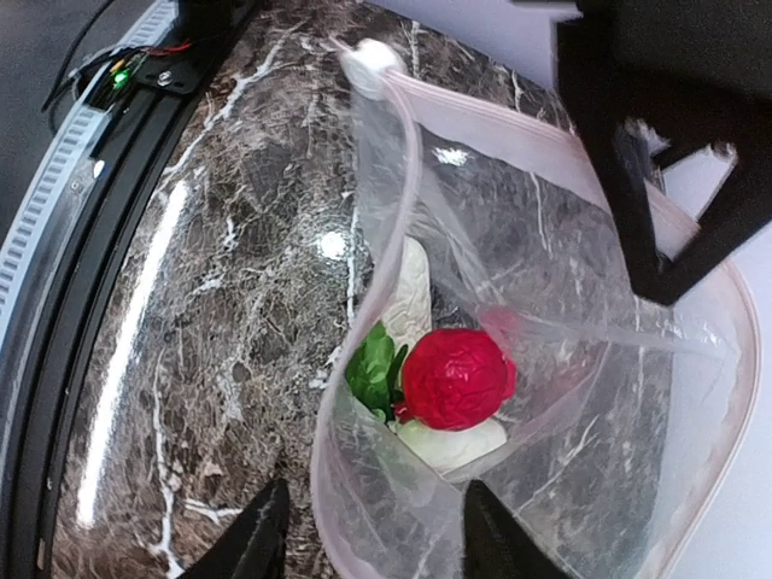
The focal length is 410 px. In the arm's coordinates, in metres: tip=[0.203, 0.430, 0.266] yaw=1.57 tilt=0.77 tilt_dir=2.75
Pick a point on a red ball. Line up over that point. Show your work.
Red ball: pixel (456, 373)
Going straight down, the gripper lands at: (273, 424)
Gap right in the picture ≈ 0.104 m
Gap up in the picture ≈ 0.040 m
Picture right, in the arm's axes = (cos(yaw), sin(yaw)) = (cos(1.57), sin(1.57)) = (0.001, 1.000)
Picture up, in the arm's axes = (-sin(yaw), cos(yaw)) = (-1.000, 0.001)
Move = gap right * picture right + gap up * picture up = 0.104 * (0.001, 1.000) + 0.040 * (-1.000, 0.001) = (-0.040, 0.104) m
Target = tip + move = (0.203, 0.430) + (-0.040, 0.104) = (0.163, 0.534) m
Length of the move = sqrt((-0.040)^2 + 0.104^2) = 0.111 m
Lined up before moving (within 0.02 m)? 0.111 >= 0.02, so no
